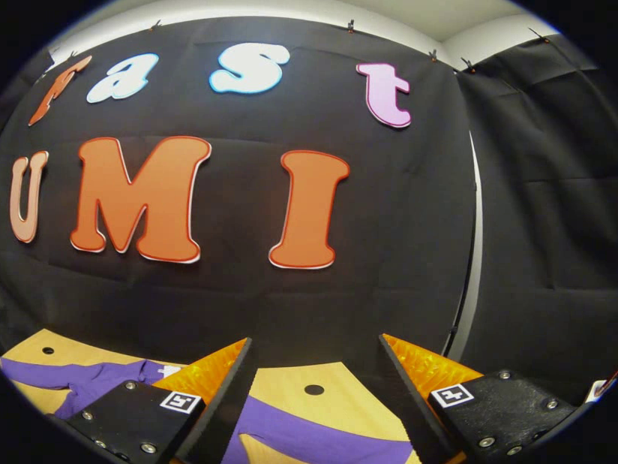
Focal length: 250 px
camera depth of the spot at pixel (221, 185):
0.465 metres
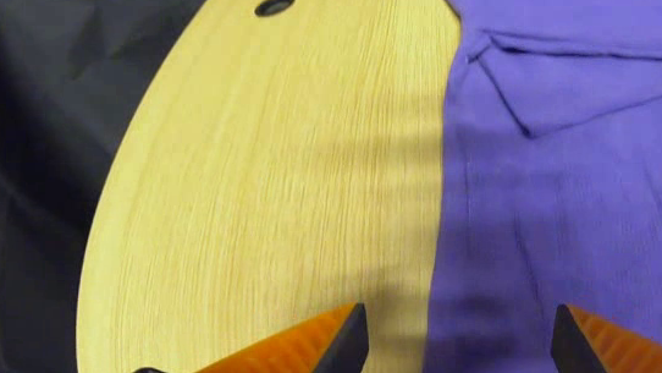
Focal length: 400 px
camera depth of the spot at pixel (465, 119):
0.283 metres
